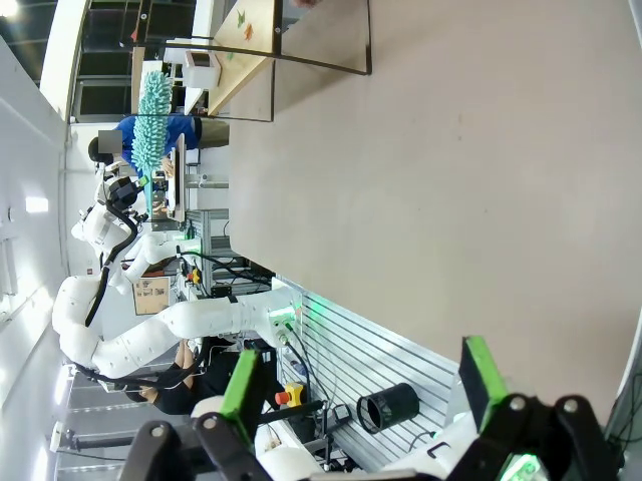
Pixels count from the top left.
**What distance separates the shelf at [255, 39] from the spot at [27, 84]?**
3.983 meters.

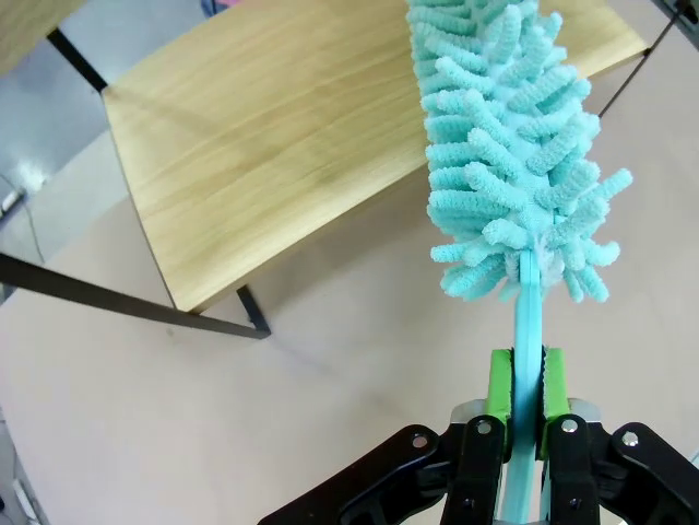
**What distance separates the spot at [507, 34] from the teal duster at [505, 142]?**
0.055 meters.

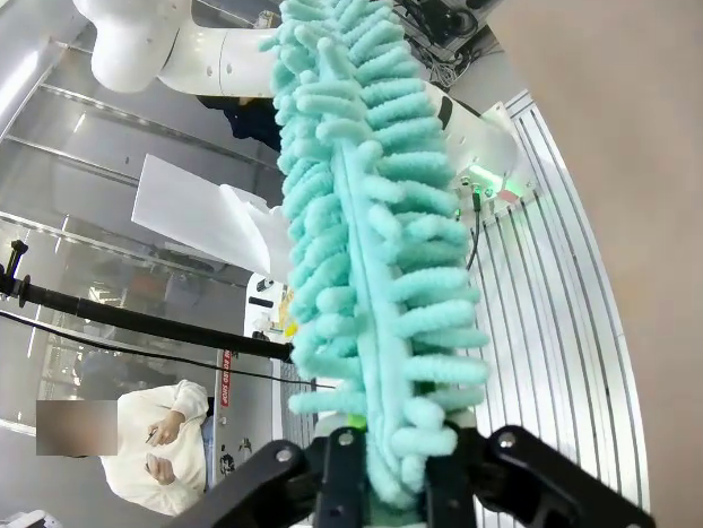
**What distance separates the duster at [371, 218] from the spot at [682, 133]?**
0.421 meters.

